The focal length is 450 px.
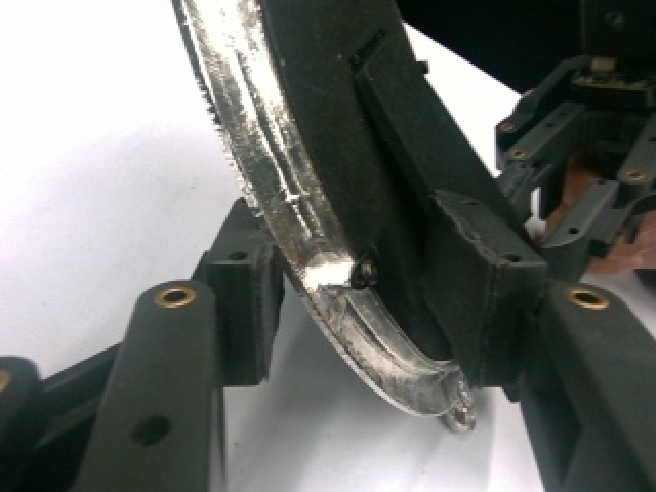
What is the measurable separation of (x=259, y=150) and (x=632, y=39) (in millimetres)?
209

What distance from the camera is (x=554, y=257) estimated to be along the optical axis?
0.485 feet

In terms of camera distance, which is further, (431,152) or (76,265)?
(76,265)

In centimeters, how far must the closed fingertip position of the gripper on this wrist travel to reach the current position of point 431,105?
3.6

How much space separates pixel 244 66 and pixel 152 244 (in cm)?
9.3

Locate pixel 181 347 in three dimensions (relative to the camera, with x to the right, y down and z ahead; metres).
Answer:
(-0.021, 0.015, 0.064)

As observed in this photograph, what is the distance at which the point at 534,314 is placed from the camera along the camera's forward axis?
0.268 ft

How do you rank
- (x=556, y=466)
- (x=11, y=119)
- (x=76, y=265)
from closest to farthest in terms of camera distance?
1. (x=556, y=466)
2. (x=76, y=265)
3. (x=11, y=119)

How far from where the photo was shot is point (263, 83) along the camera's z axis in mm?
79

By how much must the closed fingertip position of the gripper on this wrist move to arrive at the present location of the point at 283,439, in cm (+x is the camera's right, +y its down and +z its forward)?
(-1.7, 6.0, 2.0)

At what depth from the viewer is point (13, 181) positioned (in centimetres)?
14.5

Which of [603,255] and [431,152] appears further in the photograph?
[603,255]

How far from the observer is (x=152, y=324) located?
69mm

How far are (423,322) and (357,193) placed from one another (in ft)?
0.121

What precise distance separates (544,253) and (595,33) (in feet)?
0.431

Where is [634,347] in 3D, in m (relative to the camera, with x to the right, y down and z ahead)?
(0.046, 0.015, 0.066)

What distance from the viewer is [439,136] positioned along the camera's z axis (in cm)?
11.0

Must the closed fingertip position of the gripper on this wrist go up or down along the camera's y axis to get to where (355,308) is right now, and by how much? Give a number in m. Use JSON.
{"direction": "down", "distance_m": 0.019}

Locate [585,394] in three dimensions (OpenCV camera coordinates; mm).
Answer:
(36, 21, 62)

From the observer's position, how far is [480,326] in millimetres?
86

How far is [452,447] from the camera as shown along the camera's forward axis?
150mm

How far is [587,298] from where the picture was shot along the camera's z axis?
7.8cm

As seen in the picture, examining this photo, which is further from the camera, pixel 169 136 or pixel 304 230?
pixel 169 136

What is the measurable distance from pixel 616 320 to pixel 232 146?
7.1 cm

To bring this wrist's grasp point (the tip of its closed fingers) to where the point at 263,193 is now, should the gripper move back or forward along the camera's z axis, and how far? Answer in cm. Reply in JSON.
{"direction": "back", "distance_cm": 2.5}

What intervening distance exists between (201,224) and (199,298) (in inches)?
3.89

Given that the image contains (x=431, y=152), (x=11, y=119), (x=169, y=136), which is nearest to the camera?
(x=431, y=152)
